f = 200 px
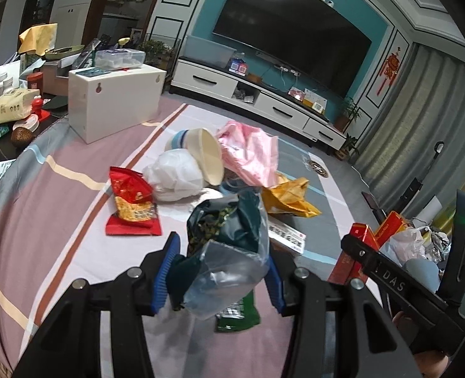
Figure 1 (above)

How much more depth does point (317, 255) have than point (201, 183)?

approx. 48 millimeters

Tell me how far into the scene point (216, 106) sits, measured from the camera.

approx. 1850 millimeters

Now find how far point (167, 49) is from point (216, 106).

approx. 809 millimeters

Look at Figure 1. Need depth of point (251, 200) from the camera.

approx. 102 millimeters

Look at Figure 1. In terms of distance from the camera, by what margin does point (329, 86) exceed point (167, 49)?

approx. 398 millimeters

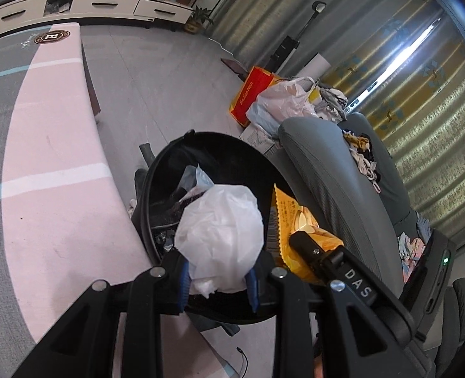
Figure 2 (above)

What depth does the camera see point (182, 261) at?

approx. 85 millimeters

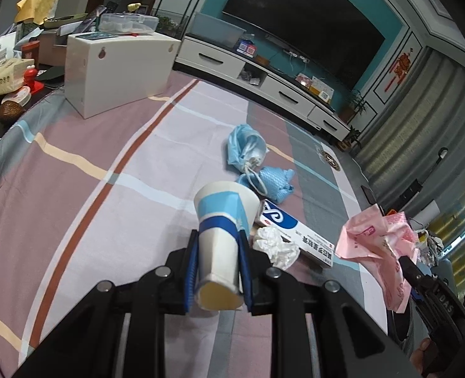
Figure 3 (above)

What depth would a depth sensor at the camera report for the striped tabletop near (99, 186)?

approx. 173 millimeters

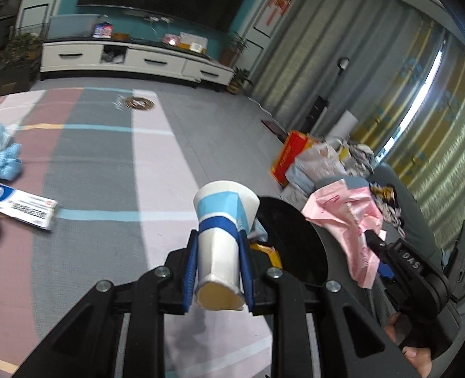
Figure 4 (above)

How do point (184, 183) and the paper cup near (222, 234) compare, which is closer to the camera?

the paper cup near (222, 234)

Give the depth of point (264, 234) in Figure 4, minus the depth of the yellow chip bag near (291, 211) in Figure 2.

257 millimeters

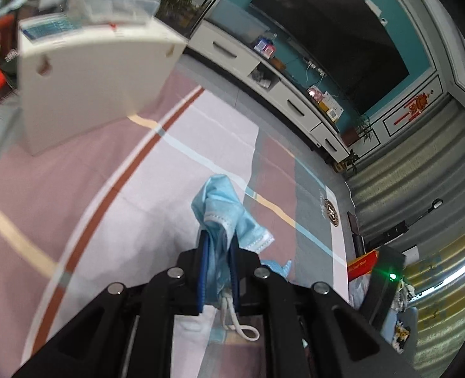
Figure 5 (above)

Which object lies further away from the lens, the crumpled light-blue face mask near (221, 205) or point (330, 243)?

point (330, 243)

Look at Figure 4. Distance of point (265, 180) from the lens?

approx. 1280 millimeters

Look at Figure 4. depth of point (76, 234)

approx. 177 millimeters

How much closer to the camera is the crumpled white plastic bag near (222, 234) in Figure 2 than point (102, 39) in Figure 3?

68 millimeters

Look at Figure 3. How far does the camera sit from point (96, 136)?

approx. 210 millimeters

